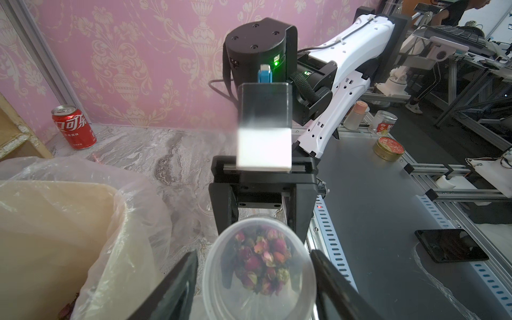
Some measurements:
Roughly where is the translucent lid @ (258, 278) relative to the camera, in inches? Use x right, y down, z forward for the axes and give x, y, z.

0.1, 2.4, 3.7

